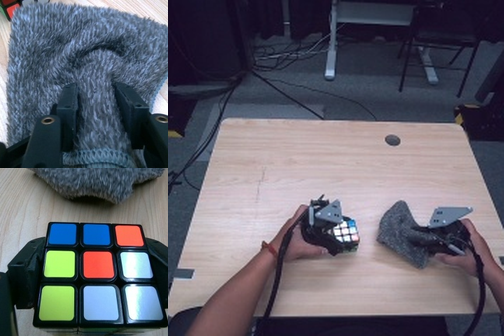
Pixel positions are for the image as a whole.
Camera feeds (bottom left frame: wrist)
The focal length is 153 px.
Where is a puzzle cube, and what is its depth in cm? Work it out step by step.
Location: (98, 273)
Opposite edges: (41, 277), (155, 280)
Size in the image = sqrt((155 - 41)^2 + (280 - 277)^2) = 114 px
True size: about 5.9 cm
Depth = focal length * true size / size in the image = 153 * 5.9 / 114 = 7.9 cm
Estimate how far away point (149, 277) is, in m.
0.078
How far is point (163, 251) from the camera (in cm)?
8.2
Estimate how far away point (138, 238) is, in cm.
9.3
